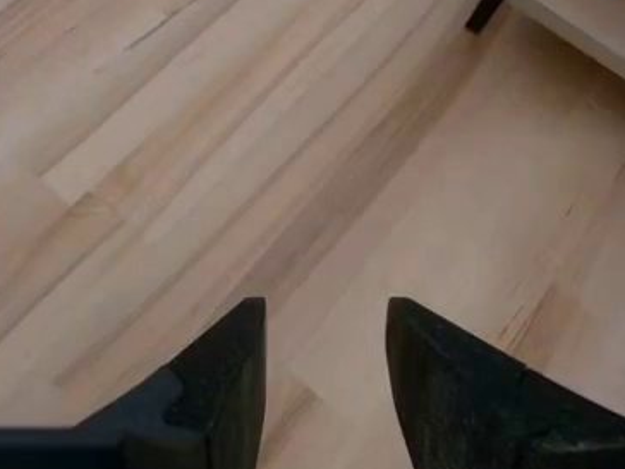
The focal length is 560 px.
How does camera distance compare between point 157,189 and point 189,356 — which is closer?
point 189,356

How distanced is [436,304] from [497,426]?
0.815ft

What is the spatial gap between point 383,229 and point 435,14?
0.536 feet

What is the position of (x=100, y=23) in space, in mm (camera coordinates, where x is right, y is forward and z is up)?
(-125, 319, 124)

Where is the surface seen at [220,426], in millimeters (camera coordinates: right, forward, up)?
(-10, 62, -21)

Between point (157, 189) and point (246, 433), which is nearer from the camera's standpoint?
point (246, 433)

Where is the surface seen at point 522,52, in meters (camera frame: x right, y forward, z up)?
(0.143, 0.384, 0.124)

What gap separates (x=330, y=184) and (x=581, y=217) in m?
0.160

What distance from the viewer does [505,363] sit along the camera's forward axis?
0.259 ft

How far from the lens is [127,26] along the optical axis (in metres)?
0.323

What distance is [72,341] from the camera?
262 mm

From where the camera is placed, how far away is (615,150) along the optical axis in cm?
37.4

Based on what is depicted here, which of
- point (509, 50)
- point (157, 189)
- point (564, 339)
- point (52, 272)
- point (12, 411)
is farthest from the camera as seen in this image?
point (509, 50)

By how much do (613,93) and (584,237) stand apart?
116 mm

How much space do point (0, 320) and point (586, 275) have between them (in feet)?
1.058

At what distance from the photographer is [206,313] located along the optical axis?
28.0 cm

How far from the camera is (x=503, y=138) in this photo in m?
0.357

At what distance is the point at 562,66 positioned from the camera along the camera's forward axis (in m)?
0.388

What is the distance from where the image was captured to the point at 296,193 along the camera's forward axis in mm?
313

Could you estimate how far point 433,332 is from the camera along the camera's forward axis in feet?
0.296

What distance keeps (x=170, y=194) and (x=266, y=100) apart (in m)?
0.083

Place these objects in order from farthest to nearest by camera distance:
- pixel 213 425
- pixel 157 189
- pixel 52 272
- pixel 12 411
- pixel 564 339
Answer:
pixel 564 339
pixel 157 189
pixel 52 272
pixel 12 411
pixel 213 425

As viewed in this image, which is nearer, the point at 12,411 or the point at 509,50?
the point at 12,411
